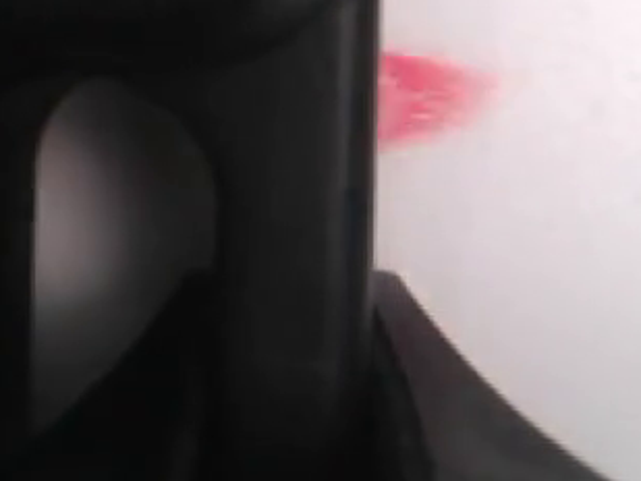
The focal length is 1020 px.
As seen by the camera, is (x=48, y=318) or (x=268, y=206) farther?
(x=48, y=318)

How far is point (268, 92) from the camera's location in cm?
8.3

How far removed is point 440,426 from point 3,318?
0.057 meters

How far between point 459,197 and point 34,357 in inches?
2.26

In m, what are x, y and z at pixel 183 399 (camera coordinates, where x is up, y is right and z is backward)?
(-0.013, -0.011, -0.088)

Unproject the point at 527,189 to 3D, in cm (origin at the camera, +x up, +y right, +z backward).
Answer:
(0.6, 2.6, -13.0)

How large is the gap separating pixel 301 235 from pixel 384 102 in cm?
4.7

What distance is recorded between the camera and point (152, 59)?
76 millimetres

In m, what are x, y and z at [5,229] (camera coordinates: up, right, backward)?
(0.001, -0.036, -0.118)

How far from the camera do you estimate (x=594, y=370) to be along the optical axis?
0.134m

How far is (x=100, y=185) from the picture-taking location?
0.429 feet

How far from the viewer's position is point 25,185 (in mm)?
124

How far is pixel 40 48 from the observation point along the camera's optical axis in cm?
7.4

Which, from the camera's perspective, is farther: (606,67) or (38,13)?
(606,67)

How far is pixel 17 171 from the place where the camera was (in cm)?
12.0

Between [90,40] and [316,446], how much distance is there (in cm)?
3.7

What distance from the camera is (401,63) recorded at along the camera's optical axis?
128 millimetres

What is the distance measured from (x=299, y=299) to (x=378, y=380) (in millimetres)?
11

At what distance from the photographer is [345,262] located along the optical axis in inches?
3.44

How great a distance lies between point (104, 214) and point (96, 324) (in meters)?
0.014

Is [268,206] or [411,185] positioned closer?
[268,206]
